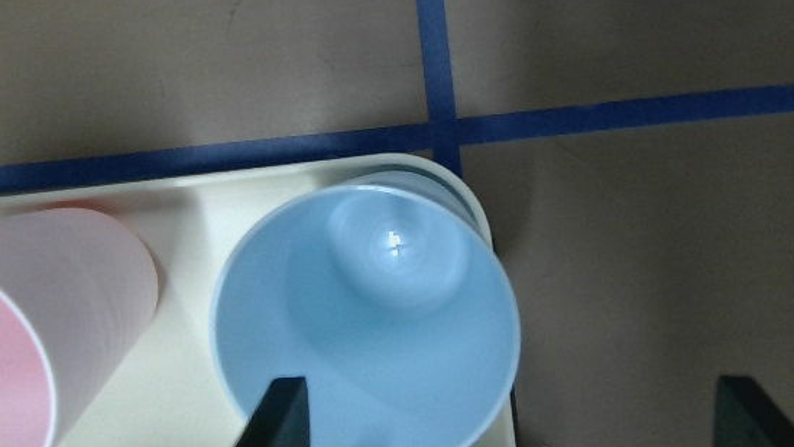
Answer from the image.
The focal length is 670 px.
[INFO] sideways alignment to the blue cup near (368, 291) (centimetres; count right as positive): -5.0
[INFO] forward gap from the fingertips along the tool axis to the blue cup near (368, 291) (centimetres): 8.8
